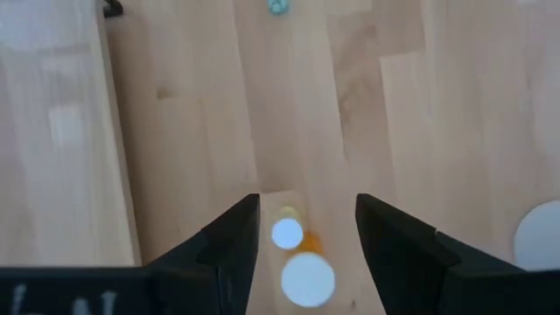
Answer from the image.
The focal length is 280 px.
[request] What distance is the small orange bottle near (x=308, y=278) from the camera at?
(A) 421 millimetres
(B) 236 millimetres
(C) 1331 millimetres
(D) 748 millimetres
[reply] B
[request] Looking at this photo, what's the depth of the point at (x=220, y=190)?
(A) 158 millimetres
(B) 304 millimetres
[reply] B
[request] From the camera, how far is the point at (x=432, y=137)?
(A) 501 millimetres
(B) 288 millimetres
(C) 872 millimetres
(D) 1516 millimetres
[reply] B
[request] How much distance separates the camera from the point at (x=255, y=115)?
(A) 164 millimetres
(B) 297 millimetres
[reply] B
